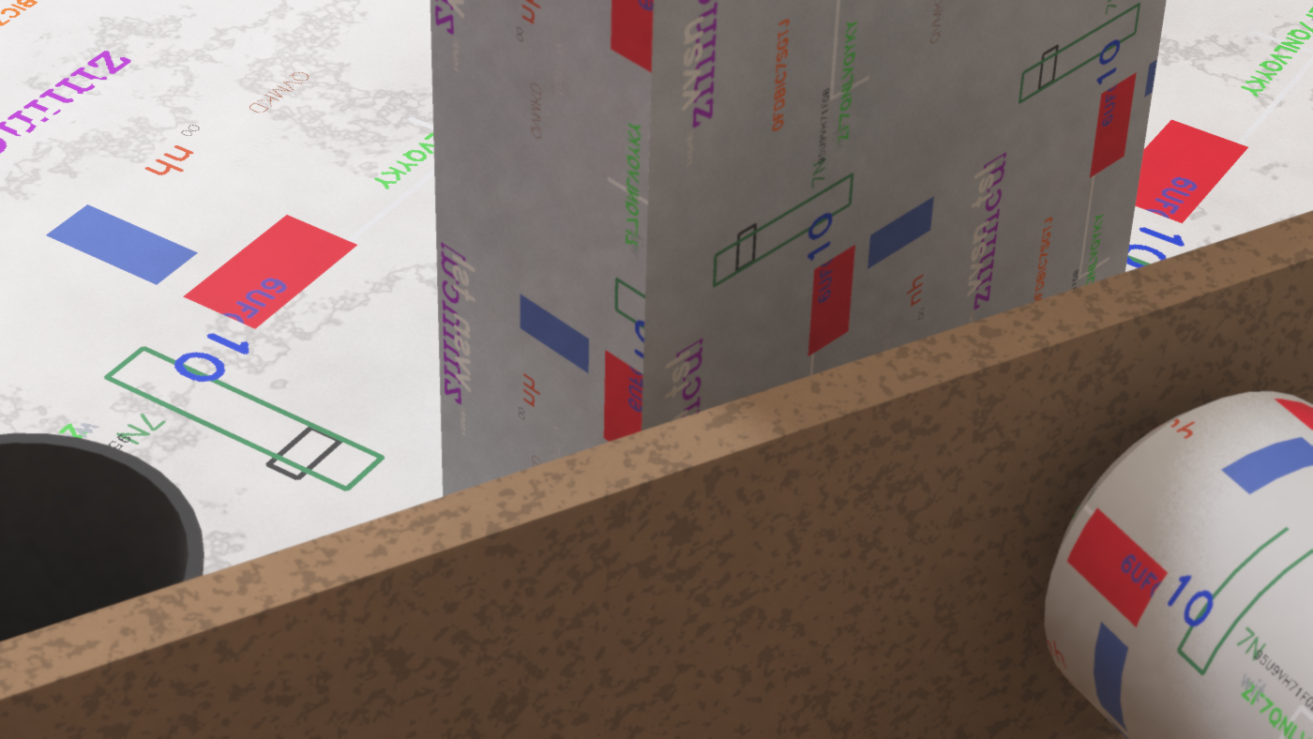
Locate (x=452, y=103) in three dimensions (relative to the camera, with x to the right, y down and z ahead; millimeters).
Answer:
(-42, -55, 641)

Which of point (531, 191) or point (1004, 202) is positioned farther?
point (1004, 202)

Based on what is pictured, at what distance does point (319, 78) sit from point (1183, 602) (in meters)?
0.378

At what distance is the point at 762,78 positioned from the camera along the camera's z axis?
0.616m

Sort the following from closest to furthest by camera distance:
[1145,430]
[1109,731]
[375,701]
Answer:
1. [375,701]
2. [1145,430]
3. [1109,731]

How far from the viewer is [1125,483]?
597 mm

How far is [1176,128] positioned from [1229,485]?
0.299 m

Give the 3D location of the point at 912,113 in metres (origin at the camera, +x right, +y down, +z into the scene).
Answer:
(0.055, -0.055, 0.662)

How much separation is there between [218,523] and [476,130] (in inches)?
5.62

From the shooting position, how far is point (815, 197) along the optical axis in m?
0.650

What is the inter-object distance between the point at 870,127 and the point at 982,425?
8.2 centimetres

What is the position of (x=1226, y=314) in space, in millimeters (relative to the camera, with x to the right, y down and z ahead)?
(114, -11, 620)

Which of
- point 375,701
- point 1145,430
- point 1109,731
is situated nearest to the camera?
point 375,701

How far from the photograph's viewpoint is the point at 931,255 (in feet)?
2.287

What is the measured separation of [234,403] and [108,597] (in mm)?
147

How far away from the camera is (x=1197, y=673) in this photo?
57.3cm

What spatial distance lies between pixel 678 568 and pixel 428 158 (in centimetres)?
29.0

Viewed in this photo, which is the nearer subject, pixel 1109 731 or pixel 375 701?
pixel 375 701

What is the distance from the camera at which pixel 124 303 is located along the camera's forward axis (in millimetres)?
796

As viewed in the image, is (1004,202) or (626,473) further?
(1004,202)

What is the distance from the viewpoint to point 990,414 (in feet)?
1.977

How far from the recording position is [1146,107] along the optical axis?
73.7cm

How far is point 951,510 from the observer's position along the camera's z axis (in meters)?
0.614
